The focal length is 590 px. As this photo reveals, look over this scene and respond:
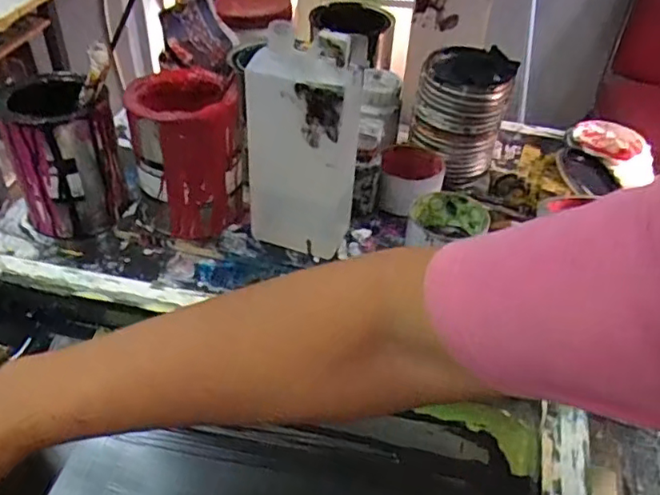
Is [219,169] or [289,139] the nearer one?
[289,139]

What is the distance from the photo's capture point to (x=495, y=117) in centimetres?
69.2

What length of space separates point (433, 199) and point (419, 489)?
0.320 meters

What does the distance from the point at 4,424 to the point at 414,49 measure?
693 millimetres

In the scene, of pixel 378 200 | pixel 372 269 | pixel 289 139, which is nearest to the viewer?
pixel 372 269

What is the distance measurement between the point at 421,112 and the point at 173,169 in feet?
0.985

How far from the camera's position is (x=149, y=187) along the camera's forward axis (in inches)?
23.85

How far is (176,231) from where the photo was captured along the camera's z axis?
0.633 meters

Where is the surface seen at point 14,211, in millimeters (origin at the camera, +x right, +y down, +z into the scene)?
(-358, -41, 672)

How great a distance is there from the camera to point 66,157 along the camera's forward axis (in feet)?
1.940

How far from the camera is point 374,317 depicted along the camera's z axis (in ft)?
0.994

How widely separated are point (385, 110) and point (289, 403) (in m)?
0.478

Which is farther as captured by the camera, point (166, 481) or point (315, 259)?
point (315, 259)

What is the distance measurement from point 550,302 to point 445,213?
0.403 m

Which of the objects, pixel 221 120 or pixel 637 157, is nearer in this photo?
pixel 221 120

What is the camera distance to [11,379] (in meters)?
0.325

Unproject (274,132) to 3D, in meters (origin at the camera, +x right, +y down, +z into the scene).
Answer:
(-0.050, -0.104, 0.535)

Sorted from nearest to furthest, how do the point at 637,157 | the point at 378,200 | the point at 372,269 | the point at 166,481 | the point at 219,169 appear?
the point at 372,269
the point at 166,481
the point at 219,169
the point at 378,200
the point at 637,157

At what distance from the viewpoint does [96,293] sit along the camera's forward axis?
0.525m

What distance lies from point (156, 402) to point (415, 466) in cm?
21.0

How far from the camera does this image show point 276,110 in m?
0.523

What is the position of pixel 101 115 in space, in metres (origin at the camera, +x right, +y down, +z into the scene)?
(-0.229, -0.132, 0.596)

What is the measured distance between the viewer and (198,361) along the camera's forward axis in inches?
12.25
